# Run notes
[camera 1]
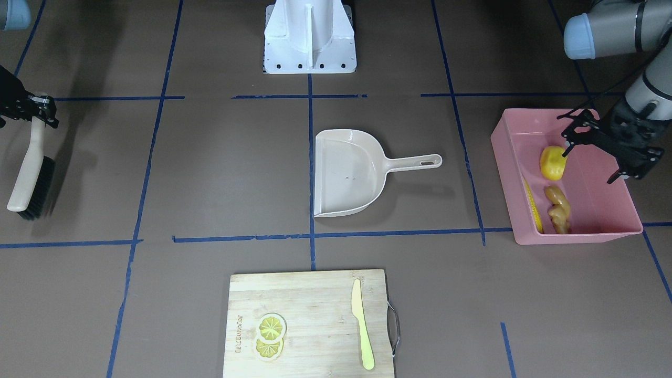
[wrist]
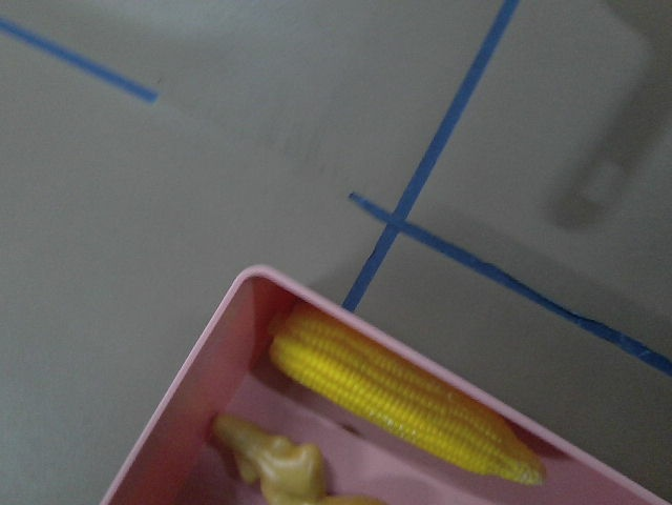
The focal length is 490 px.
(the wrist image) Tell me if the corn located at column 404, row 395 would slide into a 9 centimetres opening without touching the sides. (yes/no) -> Yes.
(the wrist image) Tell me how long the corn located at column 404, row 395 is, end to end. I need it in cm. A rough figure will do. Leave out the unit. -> 18
